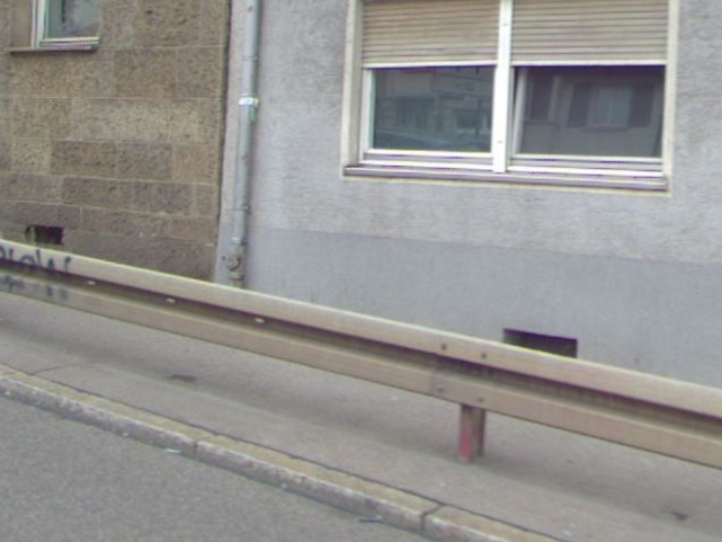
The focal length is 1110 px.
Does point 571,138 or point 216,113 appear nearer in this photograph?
point 571,138

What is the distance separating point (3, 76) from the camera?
34.5ft

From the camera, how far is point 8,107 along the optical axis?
10.5 m

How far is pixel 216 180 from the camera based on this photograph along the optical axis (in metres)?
8.90

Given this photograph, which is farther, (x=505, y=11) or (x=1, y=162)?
(x=1, y=162)

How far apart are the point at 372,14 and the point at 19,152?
3942mm

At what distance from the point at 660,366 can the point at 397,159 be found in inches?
96.3

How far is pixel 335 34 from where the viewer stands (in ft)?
26.7

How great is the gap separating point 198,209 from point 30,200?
2101 millimetres

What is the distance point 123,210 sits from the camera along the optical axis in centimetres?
959

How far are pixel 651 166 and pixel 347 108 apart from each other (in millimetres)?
2384

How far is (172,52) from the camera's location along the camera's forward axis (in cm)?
917

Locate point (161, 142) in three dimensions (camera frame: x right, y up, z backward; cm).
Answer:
(-159, 102, -927)

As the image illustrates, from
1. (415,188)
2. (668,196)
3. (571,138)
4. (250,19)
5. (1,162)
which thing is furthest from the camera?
(1,162)

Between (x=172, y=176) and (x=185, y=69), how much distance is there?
837 millimetres

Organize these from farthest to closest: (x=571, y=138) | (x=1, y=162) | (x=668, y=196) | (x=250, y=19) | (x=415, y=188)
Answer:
(x=1, y=162), (x=250, y=19), (x=415, y=188), (x=571, y=138), (x=668, y=196)

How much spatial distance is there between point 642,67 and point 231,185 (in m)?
3.50

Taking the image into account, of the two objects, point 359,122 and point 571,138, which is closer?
point 571,138

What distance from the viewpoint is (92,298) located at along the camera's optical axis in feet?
22.0

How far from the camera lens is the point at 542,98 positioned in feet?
23.8

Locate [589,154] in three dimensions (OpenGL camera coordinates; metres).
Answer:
(1.49, 0.72, -7.08)

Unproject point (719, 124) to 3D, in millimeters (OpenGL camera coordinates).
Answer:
(2123, 833, -6352)

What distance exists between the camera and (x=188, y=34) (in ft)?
29.6
